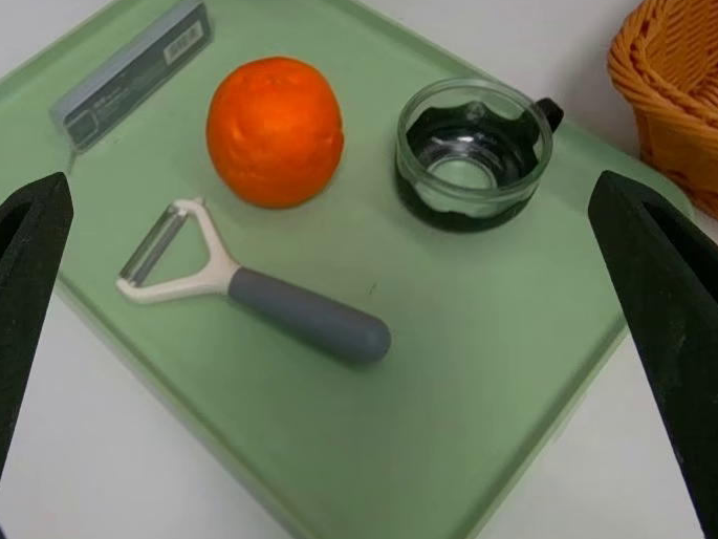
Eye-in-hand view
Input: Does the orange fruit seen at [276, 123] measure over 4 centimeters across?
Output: yep
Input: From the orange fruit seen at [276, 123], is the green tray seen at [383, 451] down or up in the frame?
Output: down
